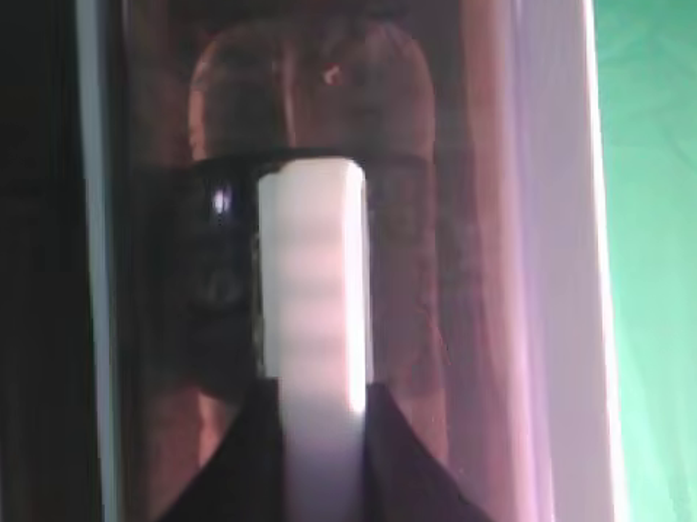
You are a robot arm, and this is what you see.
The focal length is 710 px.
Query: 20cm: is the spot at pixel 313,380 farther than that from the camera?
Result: no
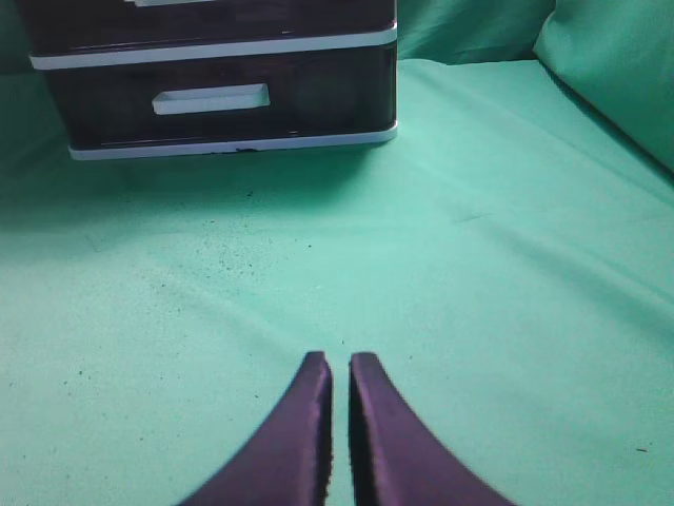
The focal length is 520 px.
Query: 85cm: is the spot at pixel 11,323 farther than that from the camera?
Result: no
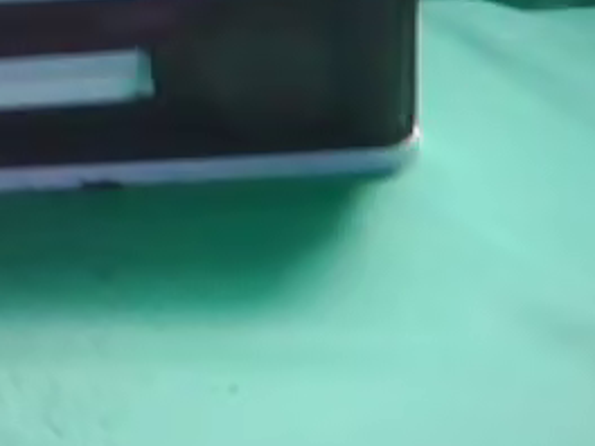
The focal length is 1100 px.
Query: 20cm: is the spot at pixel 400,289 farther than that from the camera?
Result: yes
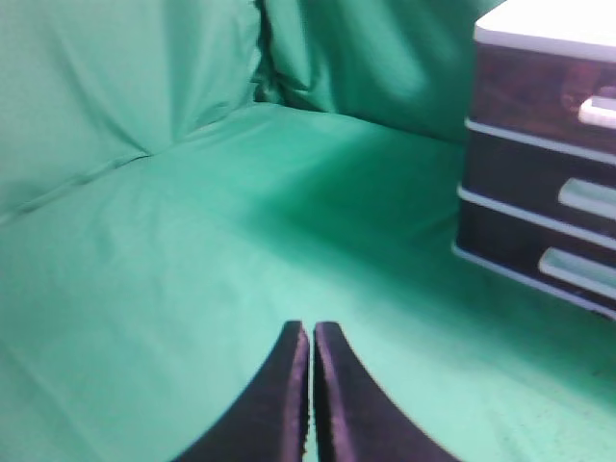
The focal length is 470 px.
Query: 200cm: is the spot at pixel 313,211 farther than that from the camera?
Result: no
